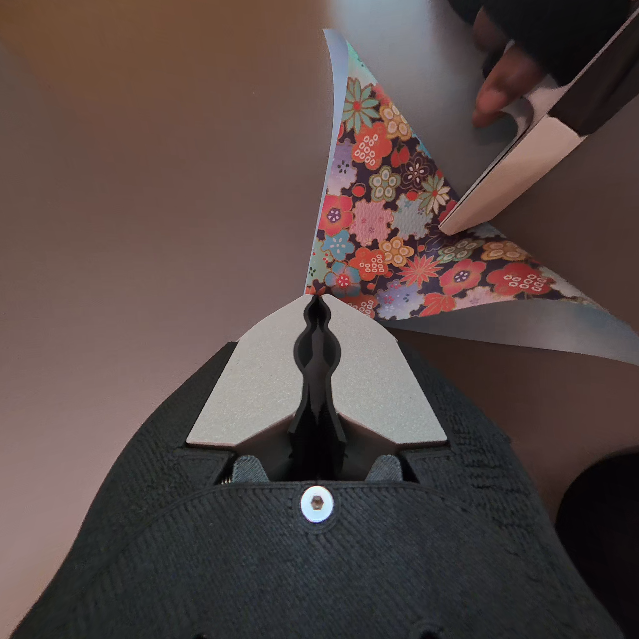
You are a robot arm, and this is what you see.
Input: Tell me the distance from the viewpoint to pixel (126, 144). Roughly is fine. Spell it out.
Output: seventeen centimetres
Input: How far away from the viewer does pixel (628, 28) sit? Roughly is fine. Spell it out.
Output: eight centimetres
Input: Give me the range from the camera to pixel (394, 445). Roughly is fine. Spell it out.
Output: six centimetres
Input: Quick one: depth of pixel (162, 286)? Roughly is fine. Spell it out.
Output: sixteen centimetres
